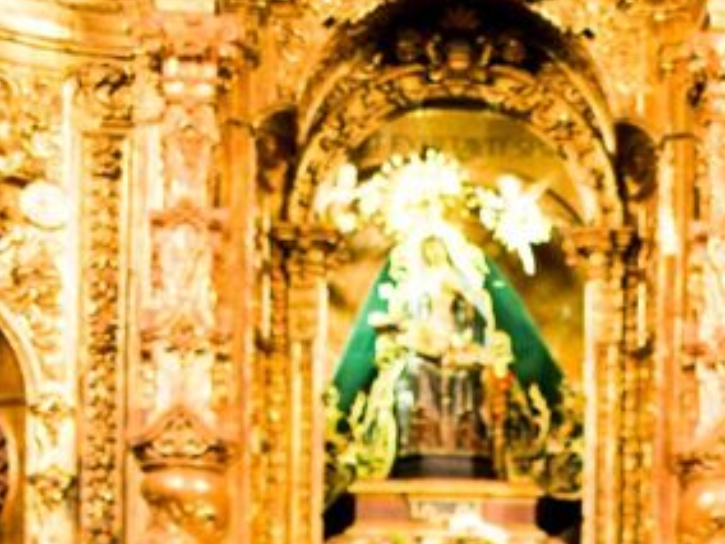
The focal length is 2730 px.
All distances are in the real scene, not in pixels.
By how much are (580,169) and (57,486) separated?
3865 mm

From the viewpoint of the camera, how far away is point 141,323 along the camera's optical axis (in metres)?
15.8

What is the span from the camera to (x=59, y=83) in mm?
16702

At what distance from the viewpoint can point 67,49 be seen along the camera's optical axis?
54.9 ft

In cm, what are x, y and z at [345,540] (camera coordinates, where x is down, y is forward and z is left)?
(166, 1688, 10)

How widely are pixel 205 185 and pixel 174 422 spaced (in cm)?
140

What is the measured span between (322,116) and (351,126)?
7.7 inches

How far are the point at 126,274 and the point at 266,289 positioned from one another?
0.97 m

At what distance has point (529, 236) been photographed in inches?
689

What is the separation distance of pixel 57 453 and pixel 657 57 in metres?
4.39

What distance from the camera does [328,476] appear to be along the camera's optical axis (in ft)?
57.0

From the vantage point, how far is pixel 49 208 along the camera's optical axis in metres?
16.6

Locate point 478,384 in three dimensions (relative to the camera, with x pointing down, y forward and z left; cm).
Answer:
(71, 1725, -73)

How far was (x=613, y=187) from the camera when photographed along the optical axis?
679 inches

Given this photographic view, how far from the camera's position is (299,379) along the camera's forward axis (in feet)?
56.2

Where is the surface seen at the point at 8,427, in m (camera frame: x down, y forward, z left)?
(0.94, 16.55, 2.13)

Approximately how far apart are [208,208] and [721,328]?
3.05 meters

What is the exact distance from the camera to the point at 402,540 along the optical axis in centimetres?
1666
